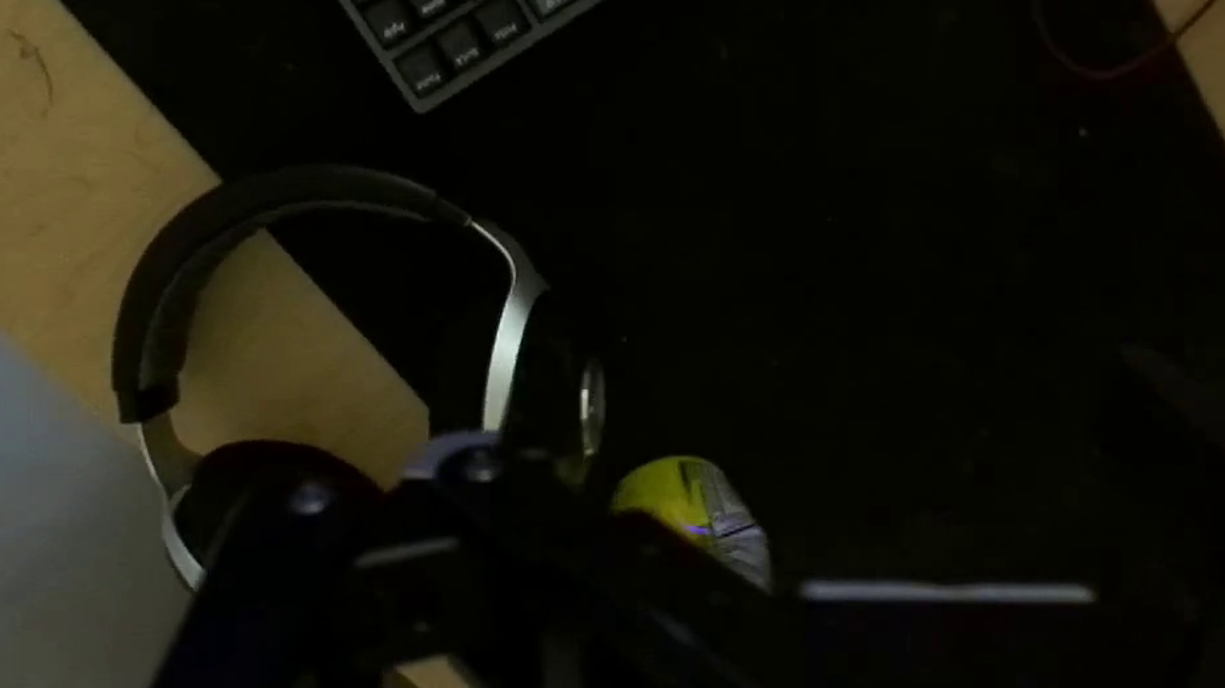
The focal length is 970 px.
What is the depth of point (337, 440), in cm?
48.4
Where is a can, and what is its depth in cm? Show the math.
Location: (678, 495)
Edges: (631, 470), (767, 540)
Size in pixels = √((767 − 631)² + (540 − 470)²) = 153 px
Real size ≈ 7.9 cm
Distance from the camera = focal length × real size / size in pixels = 970 × 7.9 / 153 = 50.1 cm
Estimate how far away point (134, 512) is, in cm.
89.8
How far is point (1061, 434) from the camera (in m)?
0.53
